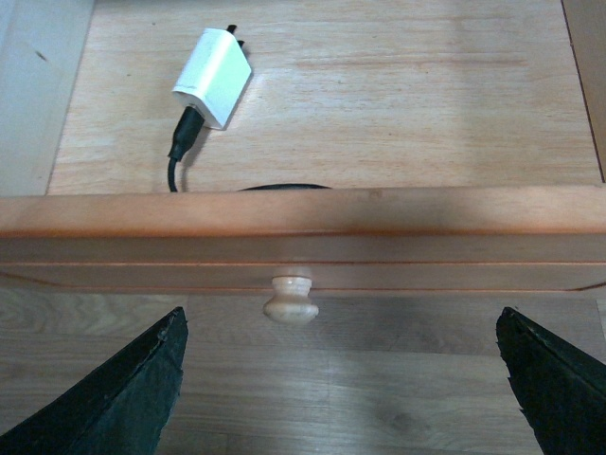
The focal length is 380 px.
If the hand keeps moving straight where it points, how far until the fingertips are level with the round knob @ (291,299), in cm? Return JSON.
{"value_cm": 4.8}

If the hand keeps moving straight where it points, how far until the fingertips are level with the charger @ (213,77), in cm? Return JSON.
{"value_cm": 15.2}

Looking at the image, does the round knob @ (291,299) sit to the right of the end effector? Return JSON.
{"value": false}

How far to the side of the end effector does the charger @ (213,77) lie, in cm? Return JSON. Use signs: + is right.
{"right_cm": -6.0}

